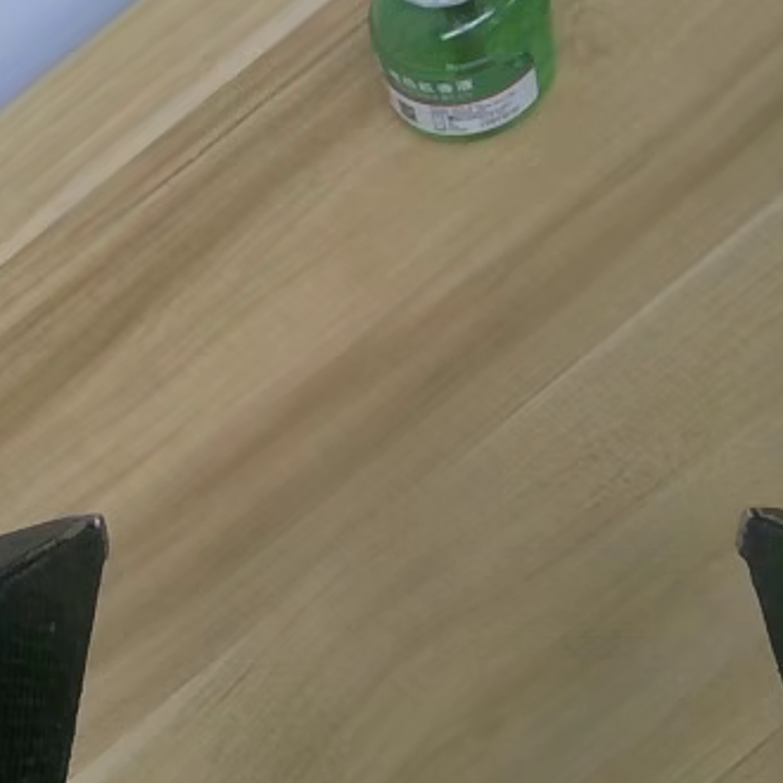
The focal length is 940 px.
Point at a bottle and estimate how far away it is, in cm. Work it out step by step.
Location: (459, 17)
Edges: (371, 20), (549, 20)
Apparent size = 549 − 371 = 178 px
Real size ≈ 4.4 cm
Depth = focal length × real size ÷ apparent size = 940 × 4.4 ÷ 178 = 23.2 cm
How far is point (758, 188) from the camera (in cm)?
22.9
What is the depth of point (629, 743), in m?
0.195
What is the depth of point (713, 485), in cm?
20.8
